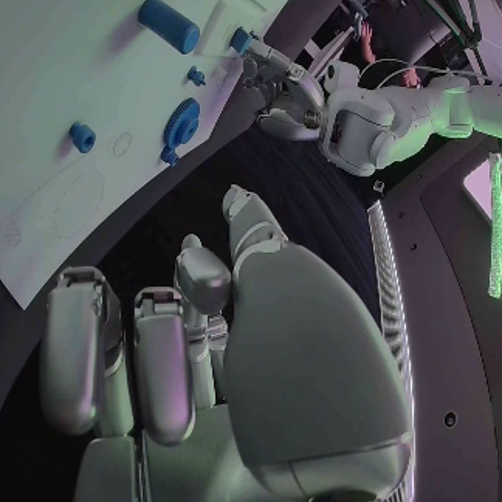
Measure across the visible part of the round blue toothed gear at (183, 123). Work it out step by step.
Physical size ~ 7.5 cm
Edges: (162, 158), (196, 102)
Size in pixels = sqrt((196 - 162)**2 + (158 - 102)**2) = 66 px
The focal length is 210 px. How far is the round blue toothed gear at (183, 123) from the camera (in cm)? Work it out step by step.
Depth = focal length * physical size / size in pixels = 210 * 7.5 / 66 = 23.9 cm
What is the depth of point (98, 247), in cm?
25.9
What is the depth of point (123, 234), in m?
0.32
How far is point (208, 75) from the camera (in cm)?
21.4
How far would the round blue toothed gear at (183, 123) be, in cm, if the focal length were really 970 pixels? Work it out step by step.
Depth = focal length * physical size / size in pixels = 970 * 7.5 / 66 = 110.2 cm
